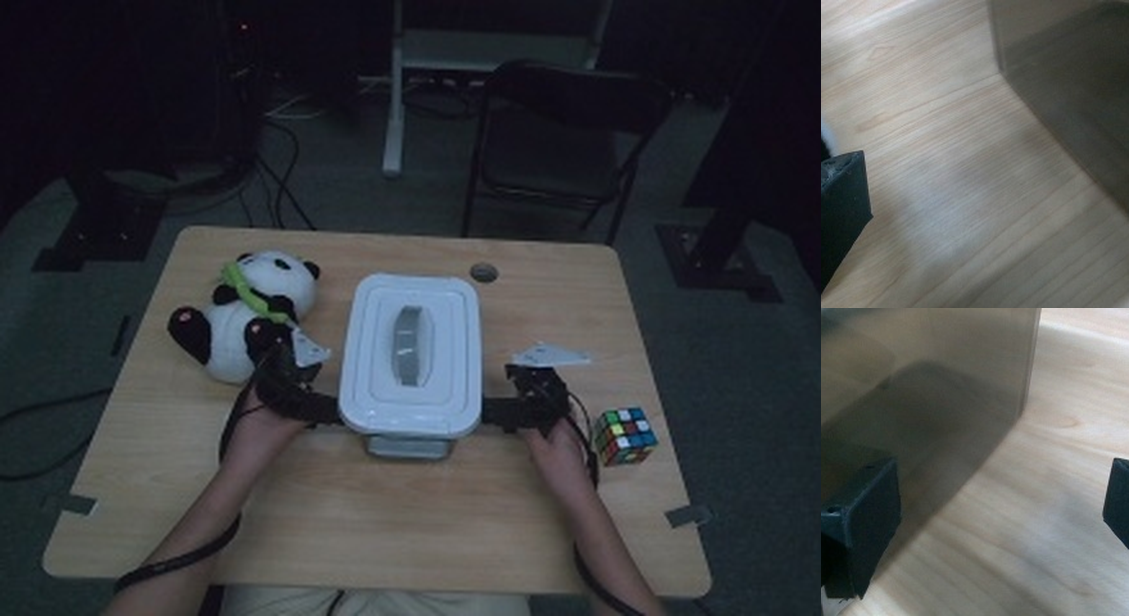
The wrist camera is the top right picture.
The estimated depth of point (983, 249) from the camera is 0.133 metres.
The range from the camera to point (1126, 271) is 0.124 metres.
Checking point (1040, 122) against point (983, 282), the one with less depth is point (983, 282).
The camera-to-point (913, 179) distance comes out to 0.154 metres.
